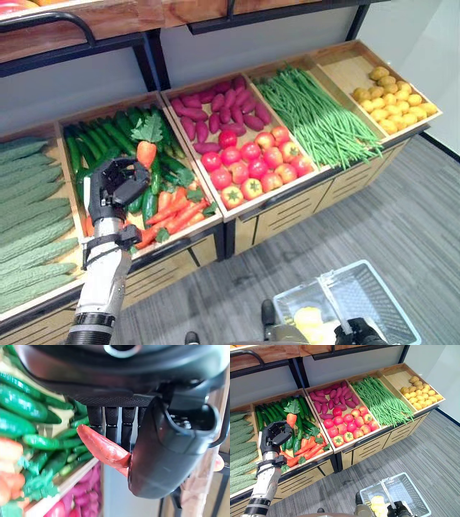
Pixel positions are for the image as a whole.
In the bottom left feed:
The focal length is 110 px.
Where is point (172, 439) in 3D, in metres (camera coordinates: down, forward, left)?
(0.002, 0.045, -0.021)

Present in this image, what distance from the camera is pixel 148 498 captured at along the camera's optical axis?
0.078m

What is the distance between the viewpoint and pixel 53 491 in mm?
254

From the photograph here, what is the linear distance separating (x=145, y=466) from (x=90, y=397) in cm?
5.4

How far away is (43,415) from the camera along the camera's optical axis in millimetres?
278

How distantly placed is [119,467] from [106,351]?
70mm

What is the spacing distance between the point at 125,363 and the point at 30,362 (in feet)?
0.124

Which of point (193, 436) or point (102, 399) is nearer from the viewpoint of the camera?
point (193, 436)

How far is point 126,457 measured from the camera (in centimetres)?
8.3

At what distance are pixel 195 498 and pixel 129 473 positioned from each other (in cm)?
39.1

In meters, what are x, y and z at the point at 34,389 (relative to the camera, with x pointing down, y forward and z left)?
(-0.116, 0.266, 0.212)

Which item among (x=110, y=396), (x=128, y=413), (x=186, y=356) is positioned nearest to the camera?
(x=186, y=356)

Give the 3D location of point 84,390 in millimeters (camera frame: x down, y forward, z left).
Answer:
(-22, 53, 18)

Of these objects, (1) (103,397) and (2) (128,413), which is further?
(2) (128,413)

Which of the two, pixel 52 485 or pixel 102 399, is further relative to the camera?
pixel 52 485

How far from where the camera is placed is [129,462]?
8.2 centimetres

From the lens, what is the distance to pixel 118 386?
5.0cm

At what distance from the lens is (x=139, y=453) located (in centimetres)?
6.1

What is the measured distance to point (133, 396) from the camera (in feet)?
0.206

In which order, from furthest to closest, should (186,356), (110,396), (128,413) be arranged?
(128,413)
(110,396)
(186,356)

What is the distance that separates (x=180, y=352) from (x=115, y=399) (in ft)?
0.149

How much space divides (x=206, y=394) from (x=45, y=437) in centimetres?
32.1

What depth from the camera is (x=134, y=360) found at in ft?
0.133
